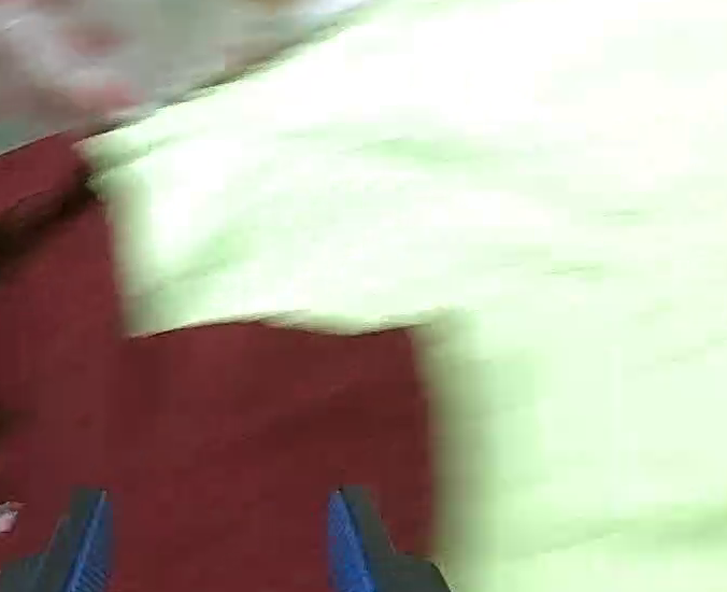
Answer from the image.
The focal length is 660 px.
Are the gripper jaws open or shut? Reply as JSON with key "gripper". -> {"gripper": "open"}
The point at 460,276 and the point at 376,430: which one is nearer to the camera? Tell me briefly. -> The point at 376,430, I think.
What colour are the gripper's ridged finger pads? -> The ridged finger pads are blue.
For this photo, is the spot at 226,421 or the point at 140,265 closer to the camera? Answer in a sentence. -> The spot at 226,421 is closest.
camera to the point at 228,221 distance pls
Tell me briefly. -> Approximately 37.5 centimeters.
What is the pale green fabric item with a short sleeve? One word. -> Shirt
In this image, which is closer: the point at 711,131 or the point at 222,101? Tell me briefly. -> Should be the point at 711,131.
